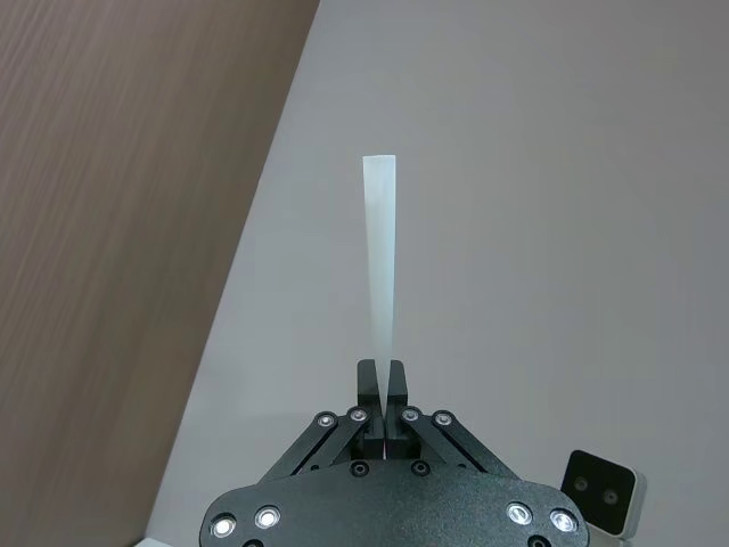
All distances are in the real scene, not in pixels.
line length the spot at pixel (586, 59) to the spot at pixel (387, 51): 12.5 inches.
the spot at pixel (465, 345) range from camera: 26.0 inches.
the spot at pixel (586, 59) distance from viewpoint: 27.6 inches.
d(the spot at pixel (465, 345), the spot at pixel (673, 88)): 19.8 inches.
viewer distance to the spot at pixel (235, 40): 23.3 inches.
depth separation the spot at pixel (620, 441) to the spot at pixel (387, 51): 6.3 inches.
